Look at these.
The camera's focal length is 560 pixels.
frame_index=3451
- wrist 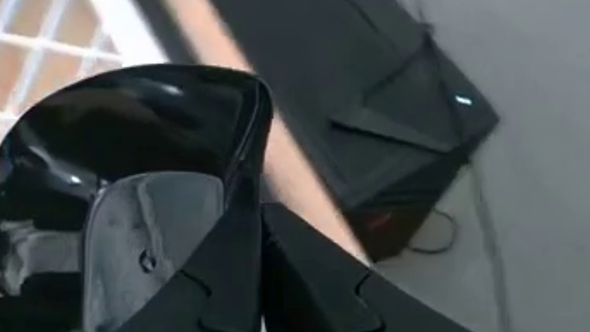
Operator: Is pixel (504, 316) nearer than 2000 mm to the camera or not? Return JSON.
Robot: {"estimate": true}
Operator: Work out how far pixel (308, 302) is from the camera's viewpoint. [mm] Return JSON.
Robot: {"estimate_mm": 73}
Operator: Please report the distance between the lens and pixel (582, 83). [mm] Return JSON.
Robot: {"estimate_mm": 1330}
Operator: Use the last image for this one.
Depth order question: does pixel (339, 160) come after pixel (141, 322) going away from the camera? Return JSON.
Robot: {"estimate": true}
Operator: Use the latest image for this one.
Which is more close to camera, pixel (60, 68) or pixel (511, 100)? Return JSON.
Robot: {"estimate": "pixel (60, 68)"}
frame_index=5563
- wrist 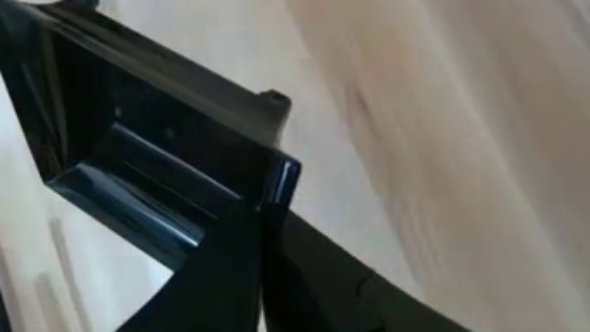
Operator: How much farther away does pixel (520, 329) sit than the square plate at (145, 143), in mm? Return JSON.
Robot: {"estimate_mm": 61}
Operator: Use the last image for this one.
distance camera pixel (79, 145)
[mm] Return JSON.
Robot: {"estimate_mm": 123}
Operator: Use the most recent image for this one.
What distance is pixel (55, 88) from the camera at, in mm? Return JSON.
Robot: {"estimate_mm": 120}
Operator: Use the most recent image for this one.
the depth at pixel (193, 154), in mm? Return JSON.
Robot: {"estimate_mm": 115}
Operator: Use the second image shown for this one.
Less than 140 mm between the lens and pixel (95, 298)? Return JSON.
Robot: {"estimate": false}
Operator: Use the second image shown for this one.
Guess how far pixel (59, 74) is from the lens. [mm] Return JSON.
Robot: {"estimate_mm": 119}
